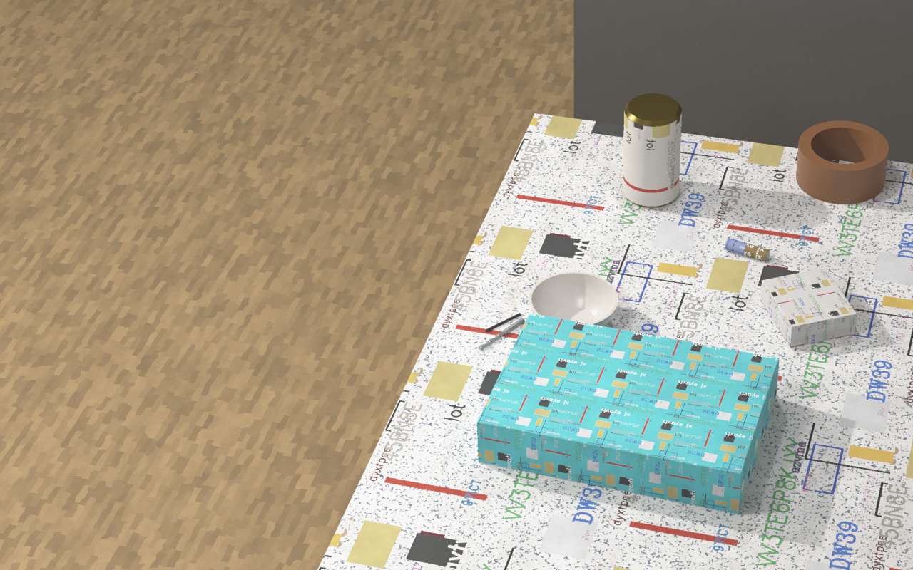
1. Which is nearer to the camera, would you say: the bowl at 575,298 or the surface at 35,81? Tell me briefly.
Pretty sure it's the bowl at 575,298.
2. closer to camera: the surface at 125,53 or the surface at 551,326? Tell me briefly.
The surface at 551,326 is closest.
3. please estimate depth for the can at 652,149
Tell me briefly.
It's about 2.47 meters away.
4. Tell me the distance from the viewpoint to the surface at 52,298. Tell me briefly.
I'd say 3.93 meters.
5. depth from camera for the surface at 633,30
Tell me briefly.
The surface at 633,30 sits about 2.86 meters away.
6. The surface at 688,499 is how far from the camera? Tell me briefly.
Estimated at 2.12 meters.
